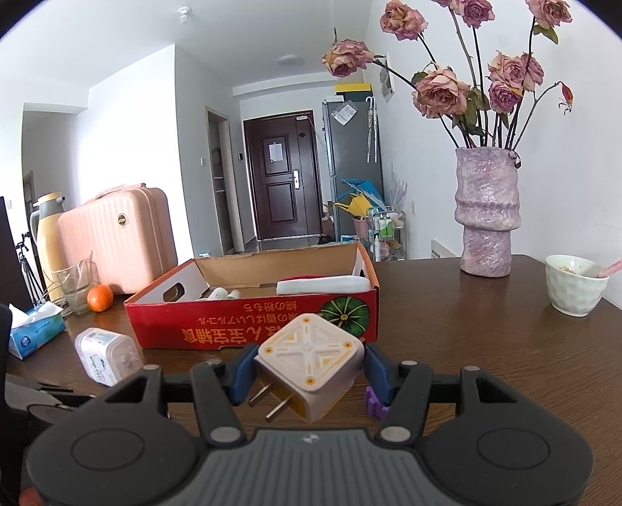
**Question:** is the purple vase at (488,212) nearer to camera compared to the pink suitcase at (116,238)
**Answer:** Yes.

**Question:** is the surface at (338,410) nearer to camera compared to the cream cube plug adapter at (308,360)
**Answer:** No.

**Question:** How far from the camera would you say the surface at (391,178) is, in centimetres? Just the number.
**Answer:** 237.9

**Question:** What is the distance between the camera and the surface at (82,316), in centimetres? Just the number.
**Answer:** 49.2

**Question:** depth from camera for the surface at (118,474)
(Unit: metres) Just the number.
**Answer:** 0.036

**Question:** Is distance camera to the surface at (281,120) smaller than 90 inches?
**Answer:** No.

